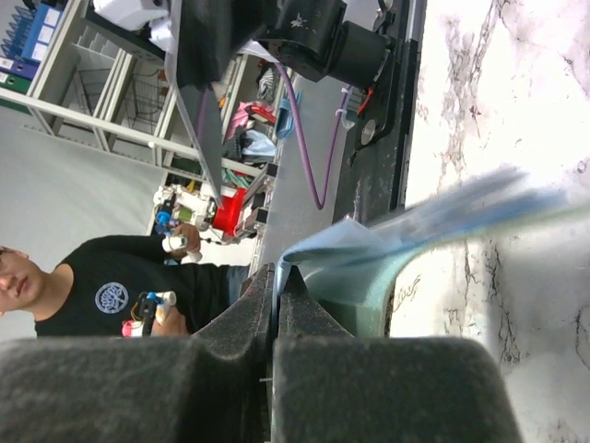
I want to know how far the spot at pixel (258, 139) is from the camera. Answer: 2.11 metres.
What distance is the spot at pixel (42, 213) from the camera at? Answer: 2.18 metres.
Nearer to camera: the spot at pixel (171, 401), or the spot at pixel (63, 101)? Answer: The spot at pixel (171, 401).
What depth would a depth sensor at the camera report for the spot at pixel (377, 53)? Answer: 0.40 metres.
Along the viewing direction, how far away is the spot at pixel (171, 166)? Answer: 2.46 metres.
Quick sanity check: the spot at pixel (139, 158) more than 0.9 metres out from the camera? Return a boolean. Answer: True
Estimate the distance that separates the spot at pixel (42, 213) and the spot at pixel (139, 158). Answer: 0.66 metres.
